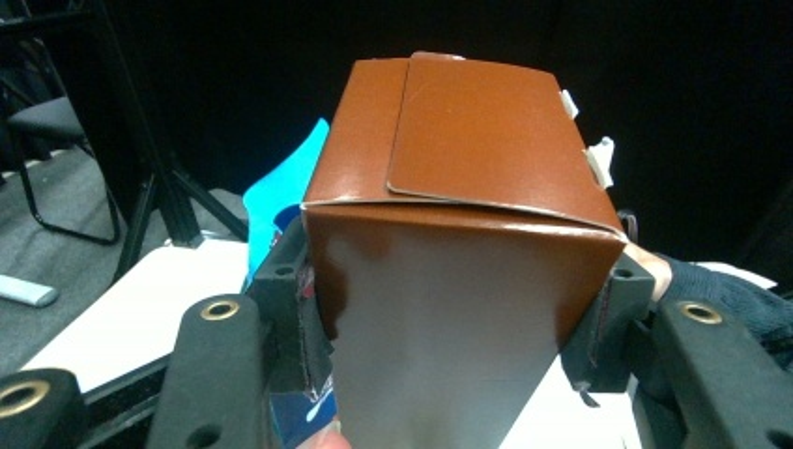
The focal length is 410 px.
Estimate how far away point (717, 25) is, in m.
0.86
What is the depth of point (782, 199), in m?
1.02
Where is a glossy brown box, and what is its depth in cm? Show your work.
Pixel: (466, 238)
Edge pixels: (311, 252), (619, 252)
Size in pixels = 619 − 311 = 308 px
Physical size ≈ 5.4 cm
Distance from the camera = focal length × physical size ÷ size in pixels = 410 × 5.4 ÷ 308 = 7.2 cm
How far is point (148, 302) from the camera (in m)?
0.47
